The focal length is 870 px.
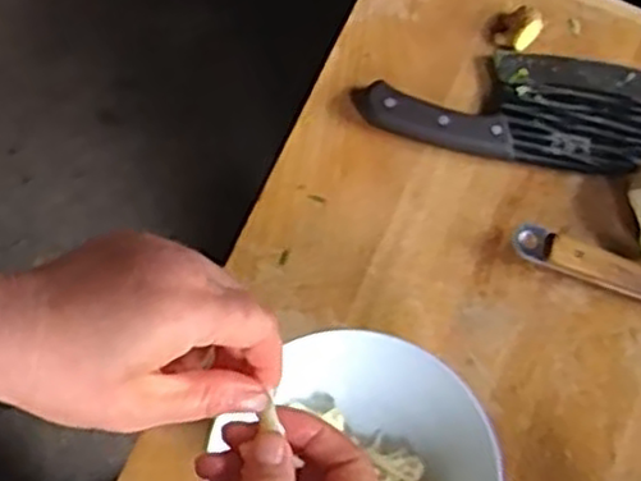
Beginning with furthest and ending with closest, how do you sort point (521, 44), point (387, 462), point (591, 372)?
point (521, 44)
point (591, 372)
point (387, 462)

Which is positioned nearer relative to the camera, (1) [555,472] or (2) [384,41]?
(1) [555,472]

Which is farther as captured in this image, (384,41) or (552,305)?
(384,41)

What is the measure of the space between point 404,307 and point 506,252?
85mm

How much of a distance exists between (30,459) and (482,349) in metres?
0.81

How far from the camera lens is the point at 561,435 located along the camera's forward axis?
1.961 ft

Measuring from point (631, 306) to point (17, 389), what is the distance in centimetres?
45.7

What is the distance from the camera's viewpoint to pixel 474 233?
2.111 feet

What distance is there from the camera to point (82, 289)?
330 mm

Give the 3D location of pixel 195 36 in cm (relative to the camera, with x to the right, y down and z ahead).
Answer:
(-20.8, -33.5, 143.2)

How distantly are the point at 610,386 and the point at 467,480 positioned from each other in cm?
13.8

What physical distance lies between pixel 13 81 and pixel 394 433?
1.07 meters

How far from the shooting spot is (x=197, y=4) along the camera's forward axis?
4.737 feet

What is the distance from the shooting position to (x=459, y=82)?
68.3 cm

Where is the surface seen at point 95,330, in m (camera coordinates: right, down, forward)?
(-0.085, 0.034, 0.320)

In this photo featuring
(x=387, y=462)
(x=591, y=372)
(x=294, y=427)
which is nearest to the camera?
(x=294, y=427)

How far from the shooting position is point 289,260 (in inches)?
24.51

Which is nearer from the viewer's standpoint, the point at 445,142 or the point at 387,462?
the point at 387,462

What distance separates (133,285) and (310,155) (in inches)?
13.23

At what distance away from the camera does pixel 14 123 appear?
1386 mm

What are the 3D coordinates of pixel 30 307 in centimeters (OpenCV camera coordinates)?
(-11.2, 2.6, 32.6)

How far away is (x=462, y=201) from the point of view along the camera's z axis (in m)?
0.65

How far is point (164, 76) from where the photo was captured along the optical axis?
142.6 cm
